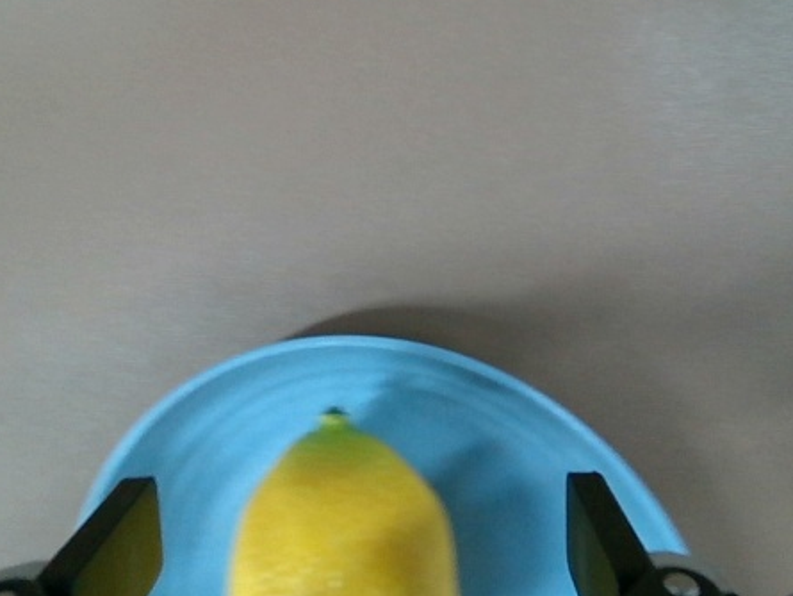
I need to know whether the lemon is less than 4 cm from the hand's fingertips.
Yes

